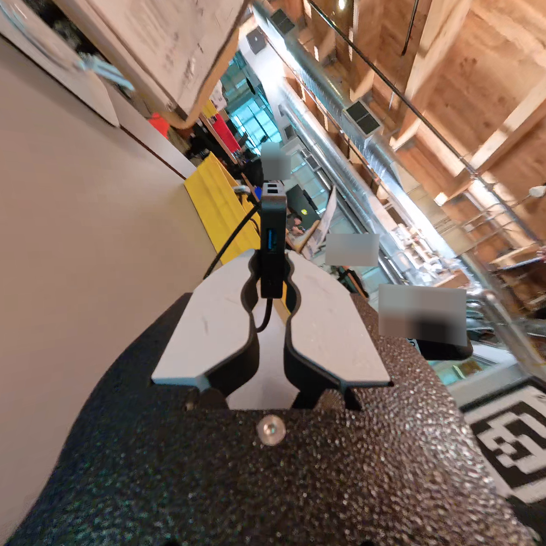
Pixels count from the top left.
How much depth separates the black switch @ (x=273, y=230) from the black-and-white marker board @ (x=517, y=443)? In inches, please. Round it.
About 14 in.

Let me know how far beyond the beige table @ (x=88, y=236) the surface at (x=164, y=55) sits along the viewing direction. In inches, please. Round it.
About 5 in.

From the camera's point of view, which is nearer: the yellow bin @ (x=218, y=206) or the surface at (x=258, y=1)?
The yellow bin @ (x=218, y=206).

Please report the distance between the lens and the surface at (x=187, y=192). In inches, please. Round it.
About 22 in.

How far does the camera sit from the surface at (x=354, y=287)? In inches, please. Round it.
About 114 in.

Can you estimate how far the yellow bin @ (x=218, y=206) is from the beige table @ (x=88, y=236)? In inches, please. Round it.
About 13 in.

Between the surface at (x=82, y=10) and the surface at (x=369, y=382), which is nearer the lens?
The surface at (x=369, y=382).

What is the direct line distance between the black-and-white marker board @ (x=517, y=443) and the black switch @ (x=273, y=230)? In inches, please. Round it.
About 28 in.

